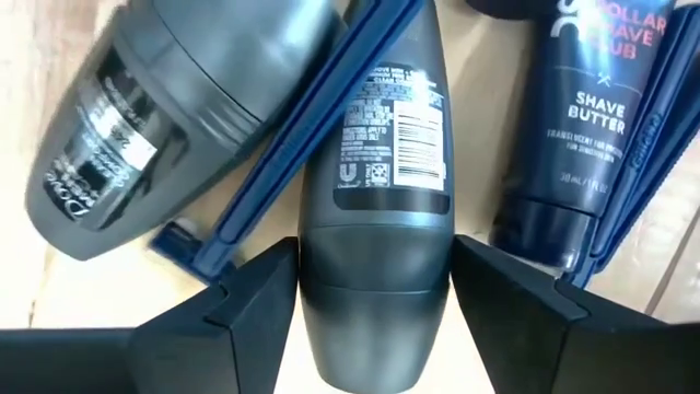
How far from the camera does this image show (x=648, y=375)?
0.051 metres

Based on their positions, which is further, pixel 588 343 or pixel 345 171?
pixel 345 171

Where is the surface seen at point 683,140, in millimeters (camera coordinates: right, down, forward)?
(117, -20, 123)

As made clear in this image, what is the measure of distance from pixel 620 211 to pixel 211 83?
132mm

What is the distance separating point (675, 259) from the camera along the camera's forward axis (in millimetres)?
140

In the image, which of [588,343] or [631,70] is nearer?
[588,343]

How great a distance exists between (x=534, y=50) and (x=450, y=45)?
2.7 centimetres

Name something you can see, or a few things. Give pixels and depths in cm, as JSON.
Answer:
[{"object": "dark grey bottle", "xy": [378, 141], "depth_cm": 9.1}, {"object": "dark shave-butter tube", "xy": [596, 111], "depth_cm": 10.6}]

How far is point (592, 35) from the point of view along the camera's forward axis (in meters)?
0.108

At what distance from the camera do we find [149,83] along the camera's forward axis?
0.082m

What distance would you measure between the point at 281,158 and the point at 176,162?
2.7 cm

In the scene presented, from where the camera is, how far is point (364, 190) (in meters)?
0.090

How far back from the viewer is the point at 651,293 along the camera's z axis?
0.469 feet

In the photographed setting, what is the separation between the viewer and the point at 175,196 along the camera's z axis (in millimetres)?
98

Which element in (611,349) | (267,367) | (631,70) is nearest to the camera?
(611,349)

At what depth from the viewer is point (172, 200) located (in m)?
0.099

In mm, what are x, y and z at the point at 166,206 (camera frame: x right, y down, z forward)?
(-51, 3, 100)
